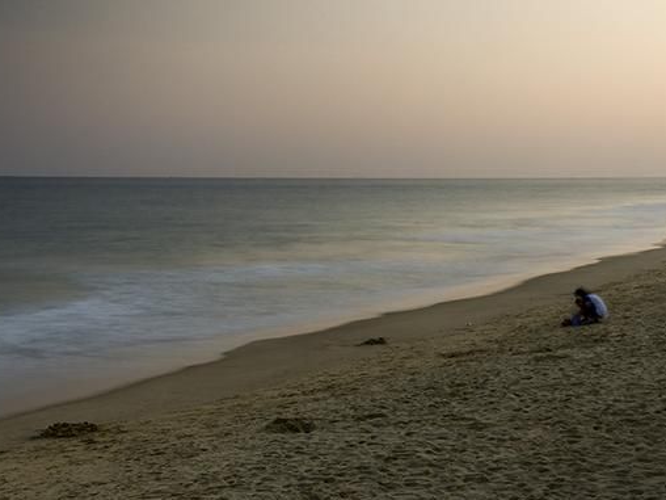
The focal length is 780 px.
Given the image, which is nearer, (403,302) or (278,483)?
(278,483)

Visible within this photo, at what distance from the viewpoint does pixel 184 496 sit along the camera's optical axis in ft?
23.4

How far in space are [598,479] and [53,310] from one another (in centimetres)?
2048

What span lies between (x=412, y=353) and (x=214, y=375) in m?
3.64

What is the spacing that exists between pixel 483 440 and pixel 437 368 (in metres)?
3.95

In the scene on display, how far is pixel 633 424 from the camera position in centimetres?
815

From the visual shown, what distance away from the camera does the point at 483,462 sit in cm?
745

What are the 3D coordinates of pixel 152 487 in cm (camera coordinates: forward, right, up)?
(748, -171, -226)

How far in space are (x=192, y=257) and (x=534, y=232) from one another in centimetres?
2467

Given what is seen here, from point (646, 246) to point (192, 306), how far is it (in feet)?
81.5

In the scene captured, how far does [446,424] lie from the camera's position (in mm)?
8734

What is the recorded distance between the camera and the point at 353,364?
13886mm

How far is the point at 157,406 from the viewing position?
12.1 metres

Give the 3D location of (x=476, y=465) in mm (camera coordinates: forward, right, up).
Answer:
(7386, 1368, -2049)

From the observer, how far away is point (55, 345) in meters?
18.2

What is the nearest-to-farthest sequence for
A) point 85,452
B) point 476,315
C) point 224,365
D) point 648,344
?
1. point 85,452
2. point 648,344
3. point 224,365
4. point 476,315

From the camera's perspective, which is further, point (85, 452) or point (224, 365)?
point (224, 365)

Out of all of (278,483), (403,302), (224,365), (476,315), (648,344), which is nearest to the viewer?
(278,483)

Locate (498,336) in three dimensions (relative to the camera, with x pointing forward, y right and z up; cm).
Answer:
(1503, 322, -168)

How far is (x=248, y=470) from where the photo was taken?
7714 mm

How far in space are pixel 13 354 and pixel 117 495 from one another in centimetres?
1106

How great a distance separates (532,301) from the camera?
21132 mm

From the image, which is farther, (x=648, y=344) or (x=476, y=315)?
(x=476, y=315)
